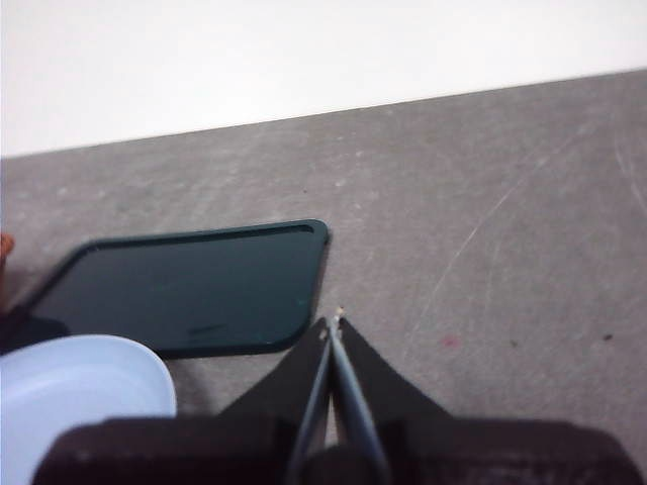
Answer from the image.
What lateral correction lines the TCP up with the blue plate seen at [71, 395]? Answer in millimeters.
Left by 174 mm.
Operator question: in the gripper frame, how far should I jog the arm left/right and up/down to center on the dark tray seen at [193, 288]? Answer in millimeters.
Left by 114 mm / down by 100 mm.
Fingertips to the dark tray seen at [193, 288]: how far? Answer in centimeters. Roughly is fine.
28 cm.
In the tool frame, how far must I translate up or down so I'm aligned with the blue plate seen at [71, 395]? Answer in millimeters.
Down by 134 mm.
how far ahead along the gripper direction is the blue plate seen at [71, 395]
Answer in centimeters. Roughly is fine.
14 cm.
